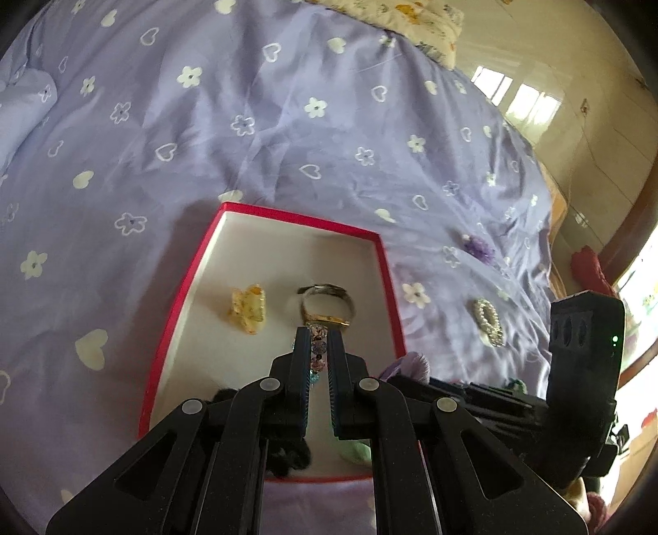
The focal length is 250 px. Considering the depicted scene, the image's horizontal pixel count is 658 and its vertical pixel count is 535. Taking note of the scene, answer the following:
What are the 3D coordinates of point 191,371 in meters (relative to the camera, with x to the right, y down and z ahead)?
(-0.105, 0.083, 0.180)

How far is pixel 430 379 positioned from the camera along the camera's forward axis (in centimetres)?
15.7

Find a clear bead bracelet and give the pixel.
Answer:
[319, 344]

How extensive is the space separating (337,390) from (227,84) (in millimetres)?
467

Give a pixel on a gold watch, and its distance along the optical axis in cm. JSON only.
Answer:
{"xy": [327, 305], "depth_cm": 27.0}

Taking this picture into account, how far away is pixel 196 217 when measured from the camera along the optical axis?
0.944 ft

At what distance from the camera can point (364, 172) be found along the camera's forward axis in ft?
1.512

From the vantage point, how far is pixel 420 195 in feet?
1.653

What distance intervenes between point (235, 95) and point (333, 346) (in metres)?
0.439

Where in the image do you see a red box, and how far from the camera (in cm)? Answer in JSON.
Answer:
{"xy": [193, 264], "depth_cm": 22.8}

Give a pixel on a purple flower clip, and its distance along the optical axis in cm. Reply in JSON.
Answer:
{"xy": [479, 247], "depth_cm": 45.2}

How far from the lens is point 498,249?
0.591 m

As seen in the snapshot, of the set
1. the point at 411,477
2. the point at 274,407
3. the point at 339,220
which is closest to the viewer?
the point at 411,477

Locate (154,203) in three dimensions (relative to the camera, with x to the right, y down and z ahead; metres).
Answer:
(-0.209, -0.087, 0.270)

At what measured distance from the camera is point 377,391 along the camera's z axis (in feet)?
0.243

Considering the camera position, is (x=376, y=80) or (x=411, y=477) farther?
(x=376, y=80)

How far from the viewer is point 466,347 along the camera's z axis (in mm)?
293

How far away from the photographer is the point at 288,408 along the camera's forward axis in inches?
2.79

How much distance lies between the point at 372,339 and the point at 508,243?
63.9 cm

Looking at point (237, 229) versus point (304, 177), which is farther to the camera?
point (304, 177)

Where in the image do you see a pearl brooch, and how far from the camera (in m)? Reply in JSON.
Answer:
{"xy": [490, 321], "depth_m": 0.346}

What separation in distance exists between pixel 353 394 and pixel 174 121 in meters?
0.449
